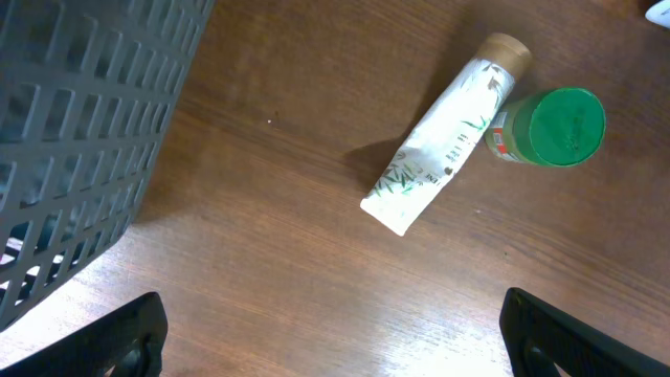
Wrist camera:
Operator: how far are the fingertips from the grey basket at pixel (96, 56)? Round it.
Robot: 18 centimeters.
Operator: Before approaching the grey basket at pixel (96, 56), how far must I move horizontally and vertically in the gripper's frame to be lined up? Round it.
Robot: Left: 13 centimeters, up: 6 centimeters.
